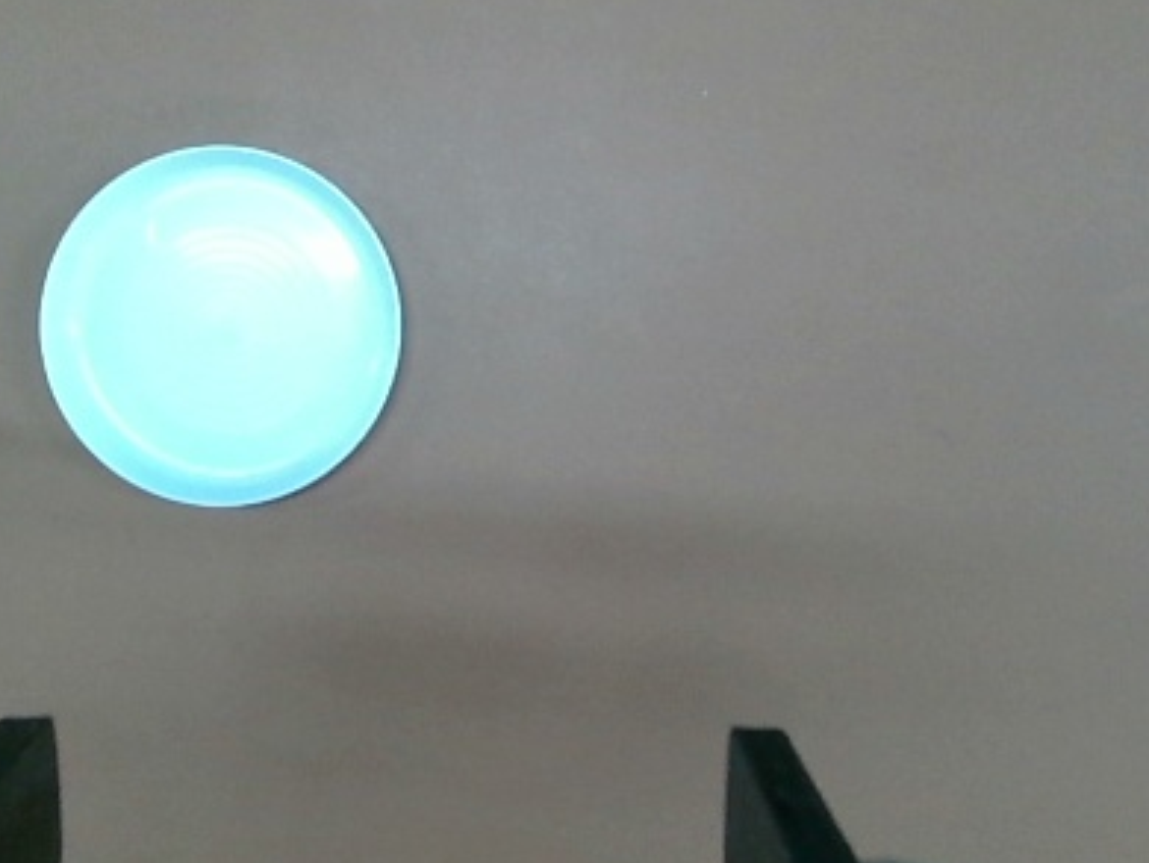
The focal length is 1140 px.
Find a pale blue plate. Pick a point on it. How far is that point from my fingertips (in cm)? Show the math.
Where the fingertips would meet: at (403, 755), depth ~ 16.4 cm
Pale blue plate: at (219, 304), depth ~ 59.8 cm
Forward = object depth - fingertip depth = 59.8 - 16.4 = 43.4 cm
Right of the fingertips ~ -12.5 cm
Down from the fingertips ~ -7.8 cm
Straight-line distance = sqrt(forward**2 + right**2 + down**2) = sqrt(43.4**2 + (-12.5)**2 + (-7.8)**2) = 45.8 cm
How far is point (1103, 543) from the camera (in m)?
0.601
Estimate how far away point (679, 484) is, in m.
0.601
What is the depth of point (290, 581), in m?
0.600
